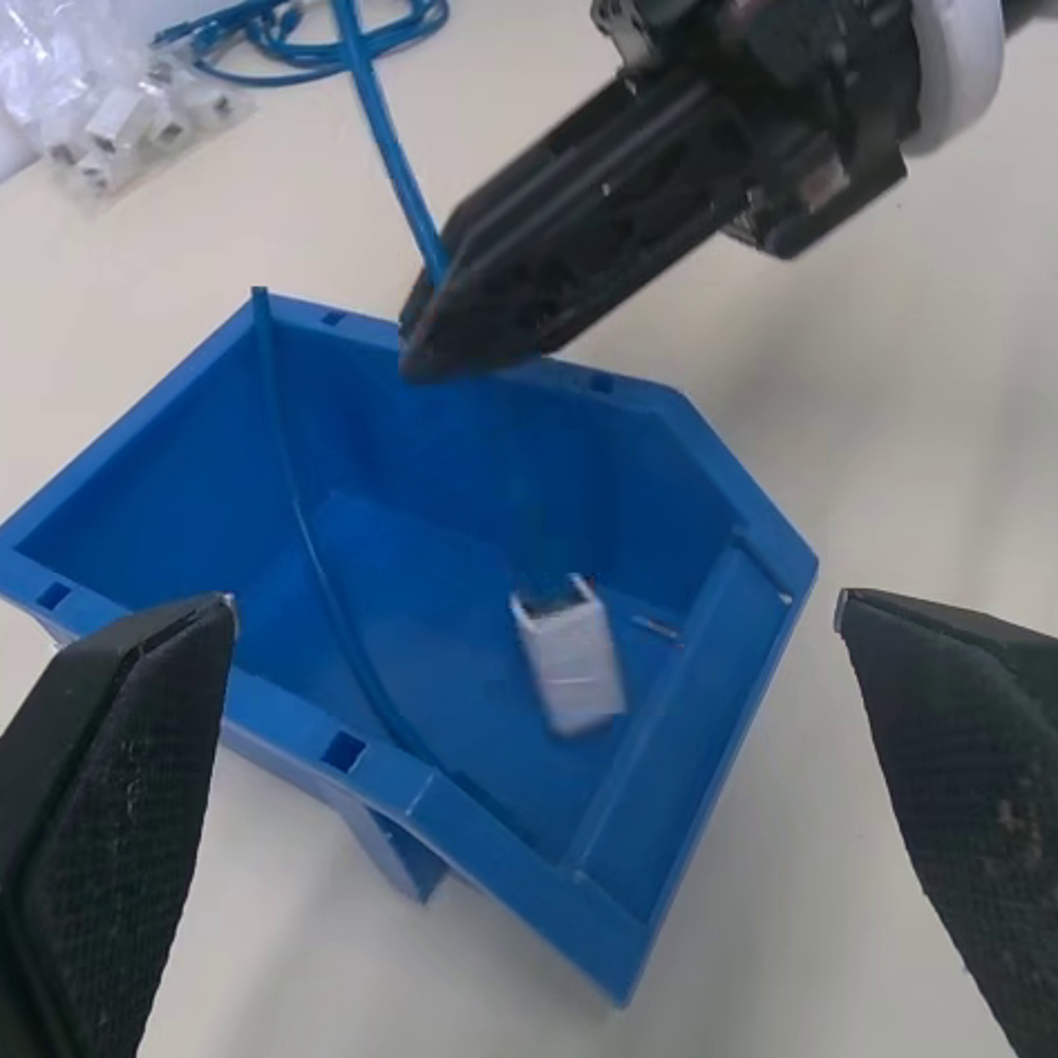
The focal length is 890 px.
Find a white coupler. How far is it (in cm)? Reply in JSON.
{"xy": [564, 658], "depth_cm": 22.0}
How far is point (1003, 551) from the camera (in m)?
0.254
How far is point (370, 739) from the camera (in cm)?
16.4
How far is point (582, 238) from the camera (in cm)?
16.5
